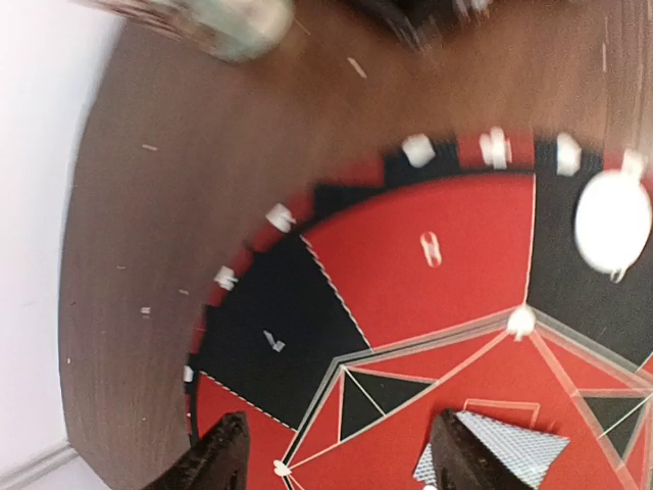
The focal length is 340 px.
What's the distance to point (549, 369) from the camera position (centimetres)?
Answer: 16.0
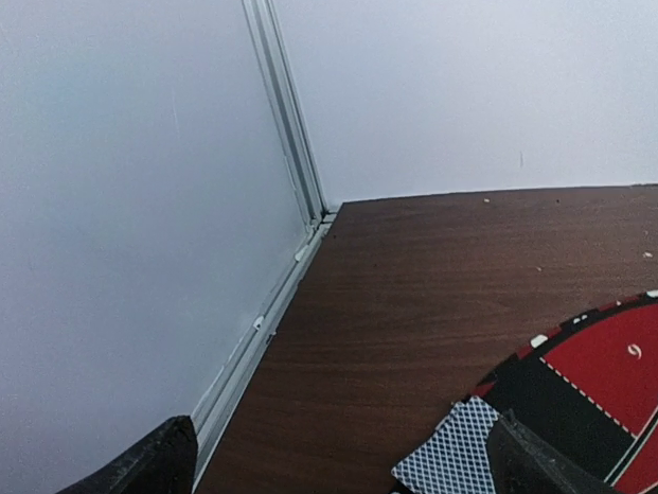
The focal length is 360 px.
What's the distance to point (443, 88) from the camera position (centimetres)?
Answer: 41.4
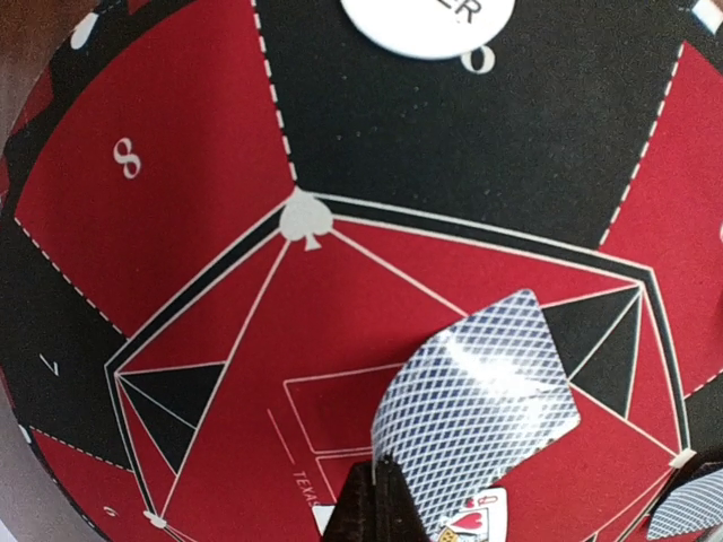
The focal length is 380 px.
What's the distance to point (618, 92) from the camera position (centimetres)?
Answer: 8.5
